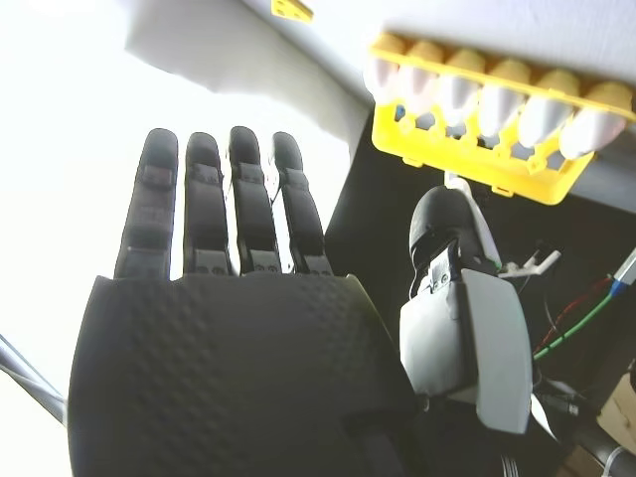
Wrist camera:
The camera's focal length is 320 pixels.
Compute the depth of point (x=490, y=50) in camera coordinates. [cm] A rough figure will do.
29

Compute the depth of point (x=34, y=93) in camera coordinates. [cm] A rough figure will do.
29

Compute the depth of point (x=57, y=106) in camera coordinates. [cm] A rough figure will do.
30

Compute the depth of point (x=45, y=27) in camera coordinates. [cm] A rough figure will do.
28

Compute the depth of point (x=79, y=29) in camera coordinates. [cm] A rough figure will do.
29

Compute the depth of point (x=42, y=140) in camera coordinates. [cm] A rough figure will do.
30

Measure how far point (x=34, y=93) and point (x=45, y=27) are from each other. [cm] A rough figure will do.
6

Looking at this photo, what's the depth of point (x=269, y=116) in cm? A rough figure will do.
49

